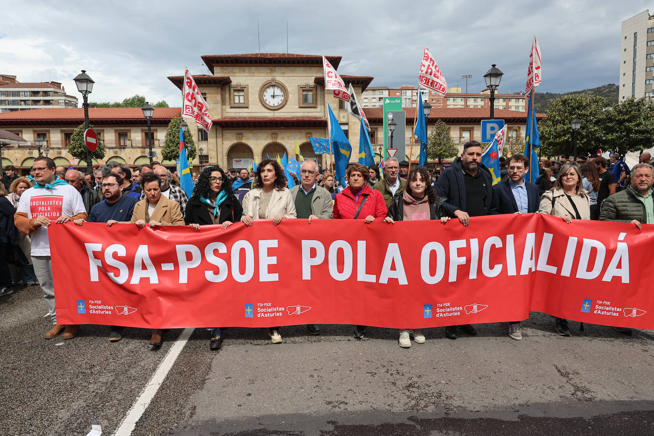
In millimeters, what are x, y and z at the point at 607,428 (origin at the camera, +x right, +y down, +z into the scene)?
(1952, 1465, 2754)

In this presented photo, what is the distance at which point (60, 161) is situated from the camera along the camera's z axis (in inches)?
1852

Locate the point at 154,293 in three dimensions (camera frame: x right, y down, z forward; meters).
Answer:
(-1.91, 0.84, 4.39)

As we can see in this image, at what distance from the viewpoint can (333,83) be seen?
33.4ft

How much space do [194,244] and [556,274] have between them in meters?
4.07

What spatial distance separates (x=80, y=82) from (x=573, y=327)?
1453 centimetres

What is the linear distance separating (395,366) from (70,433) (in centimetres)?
263

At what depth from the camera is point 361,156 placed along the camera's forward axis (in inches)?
350

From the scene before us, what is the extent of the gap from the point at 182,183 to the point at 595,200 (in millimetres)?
8037

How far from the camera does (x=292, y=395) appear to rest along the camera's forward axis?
3236 mm

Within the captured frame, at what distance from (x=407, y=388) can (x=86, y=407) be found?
2559mm

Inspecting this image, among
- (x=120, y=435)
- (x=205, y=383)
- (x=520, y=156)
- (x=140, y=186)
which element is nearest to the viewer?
(x=120, y=435)

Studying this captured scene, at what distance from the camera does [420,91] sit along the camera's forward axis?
9.39 m

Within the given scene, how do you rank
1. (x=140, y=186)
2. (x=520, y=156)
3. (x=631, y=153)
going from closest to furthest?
(x=520, y=156) < (x=140, y=186) < (x=631, y=153)

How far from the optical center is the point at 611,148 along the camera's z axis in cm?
3569

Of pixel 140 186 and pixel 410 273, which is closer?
pixel 410 273

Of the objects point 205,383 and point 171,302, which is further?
point 171,302

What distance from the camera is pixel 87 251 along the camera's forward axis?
4.48 m

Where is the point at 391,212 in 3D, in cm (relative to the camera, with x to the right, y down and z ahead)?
(77, -7, 470)

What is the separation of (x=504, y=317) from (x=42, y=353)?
494 centimetres

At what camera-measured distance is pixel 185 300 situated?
14.4ft

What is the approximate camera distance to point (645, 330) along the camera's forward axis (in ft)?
15.4

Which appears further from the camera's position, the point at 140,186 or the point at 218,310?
the point at 140,186
